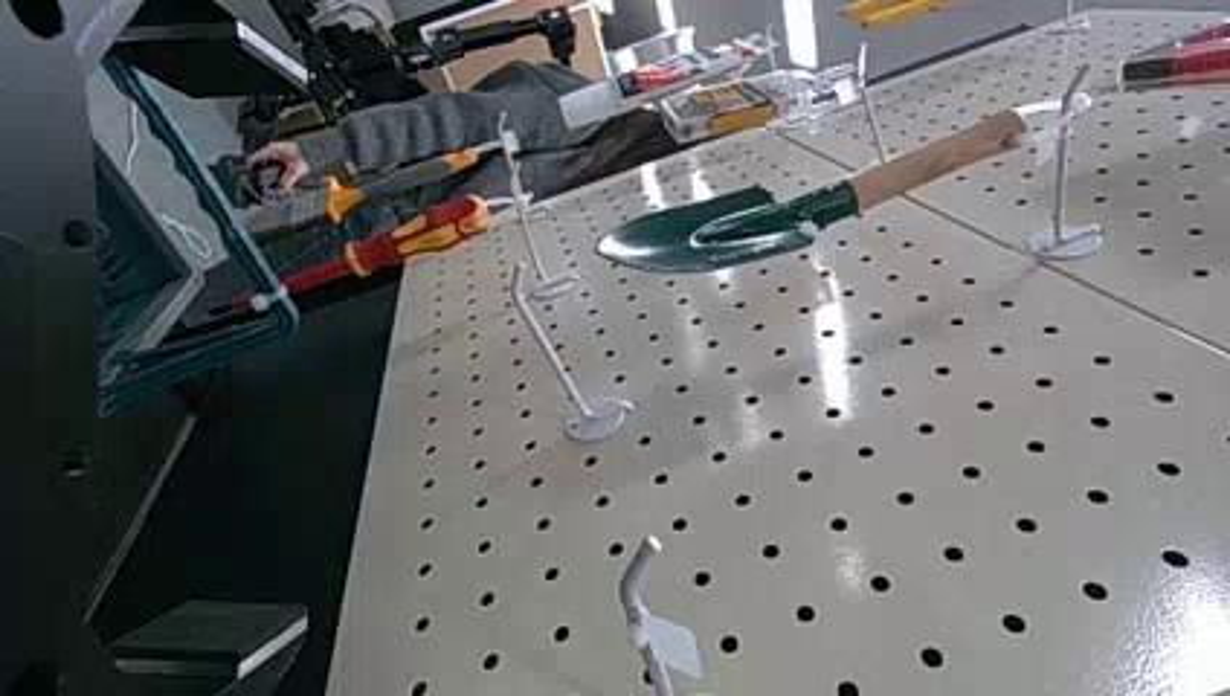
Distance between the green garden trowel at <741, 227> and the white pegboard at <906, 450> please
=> 122 mm
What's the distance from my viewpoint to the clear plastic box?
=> 428 mm
